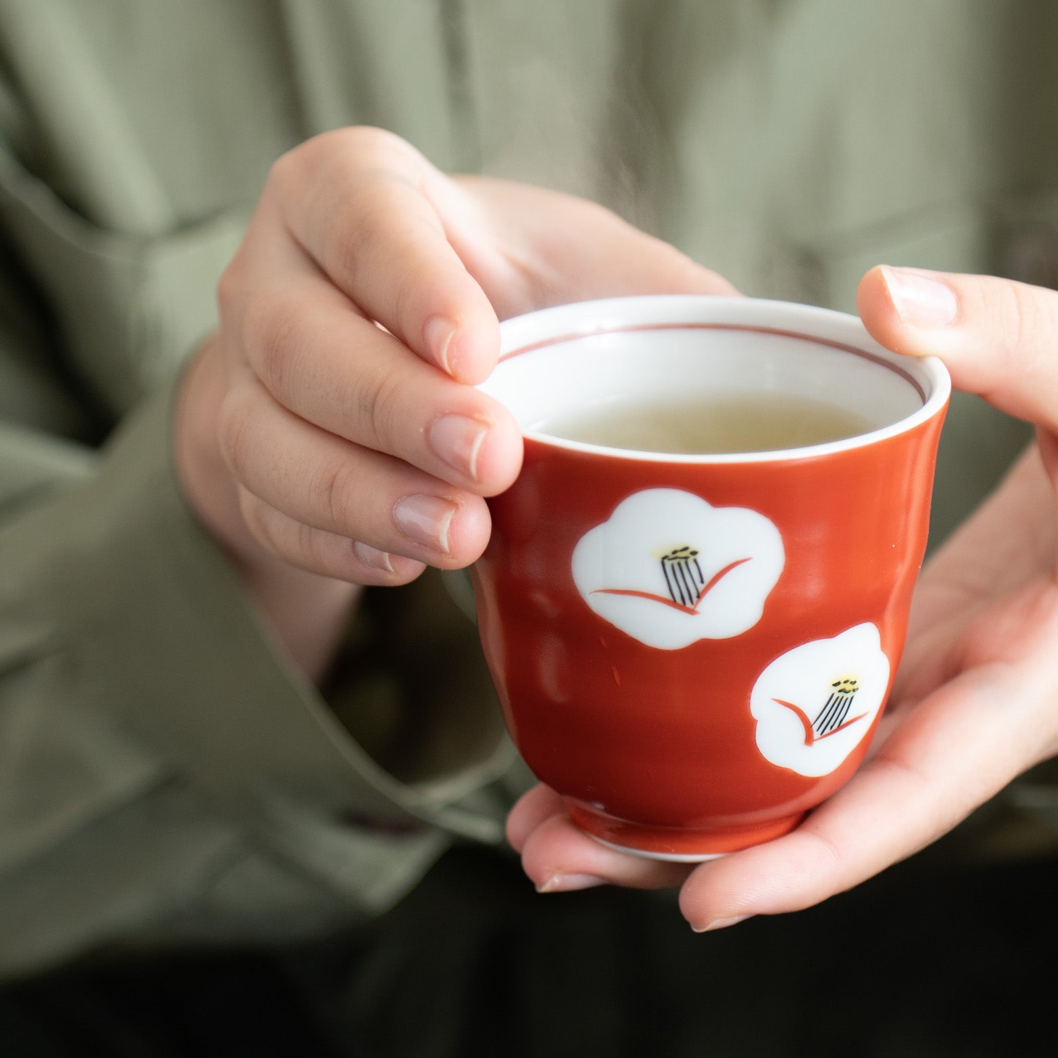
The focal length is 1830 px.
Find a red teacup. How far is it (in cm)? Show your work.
Location: (701, 568)
Edges: (660, 853), (742, 300)
Size in pixels = √((742 − 660)² + (853 − 300)²) = 559 px
Actual size ≈ 9.3 cm
Depth = focal length × actual size / size in pixels = 1830 × 9.3 / 559 = 30.4 cm
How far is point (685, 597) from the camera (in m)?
0.290
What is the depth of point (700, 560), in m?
0.285
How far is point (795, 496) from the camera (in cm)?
28.1
